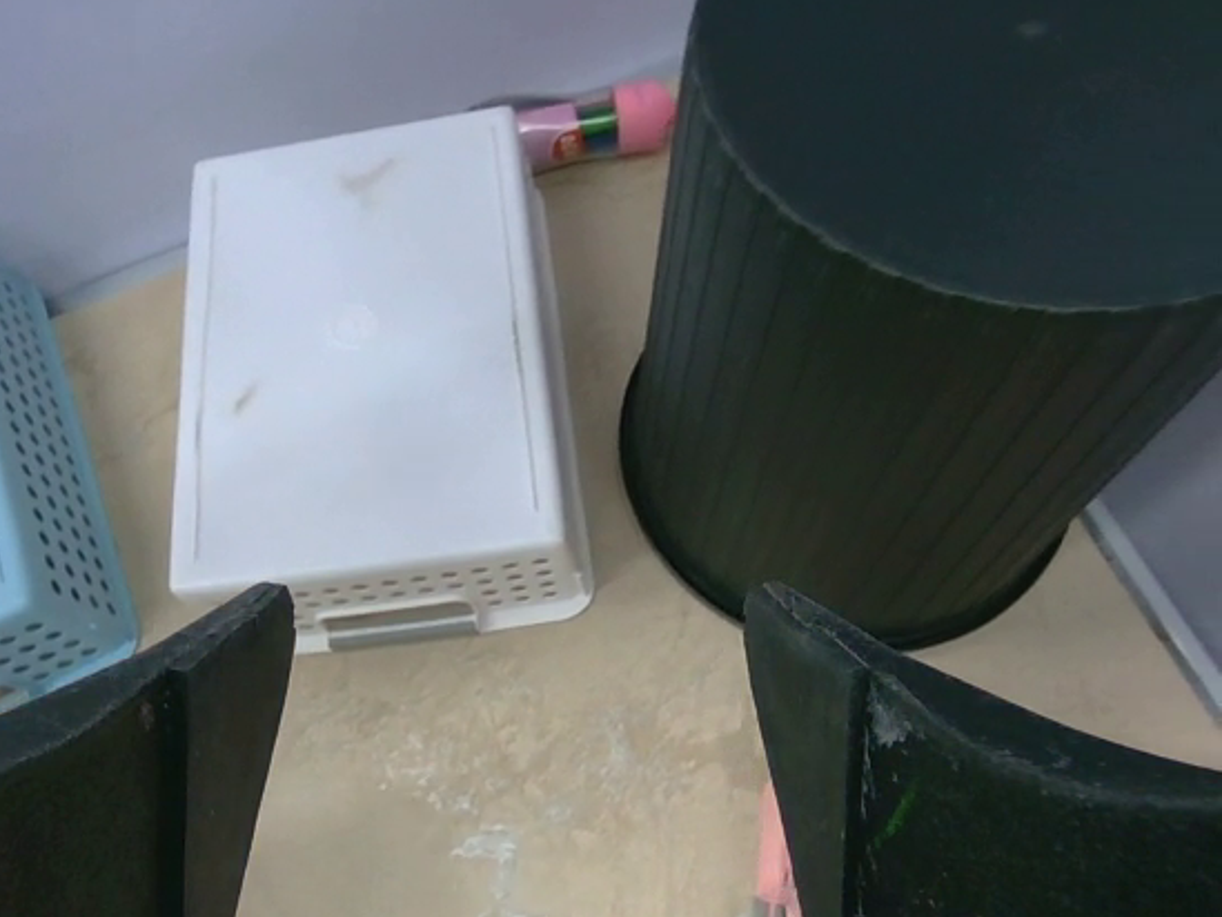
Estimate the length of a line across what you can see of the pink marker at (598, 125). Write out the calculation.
Real size ~ 3.9 cm
Endpoints: (591, 93), (606, 156)
Size in the image = sqrt((606 - 591)**2 + (156 - 93)**2) = 65 px
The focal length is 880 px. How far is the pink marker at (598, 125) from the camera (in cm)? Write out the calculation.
Depth = focal length * real size / size in the image = 880 * 3.9 / 65 = 52.8 cm
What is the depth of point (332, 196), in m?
0.48
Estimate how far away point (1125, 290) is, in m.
0.20
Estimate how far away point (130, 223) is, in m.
0.58
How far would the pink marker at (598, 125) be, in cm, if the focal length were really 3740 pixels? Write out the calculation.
Depth = focal length * real size / size in the image = 3740 * 3.9 / 65 = 224.4 cm
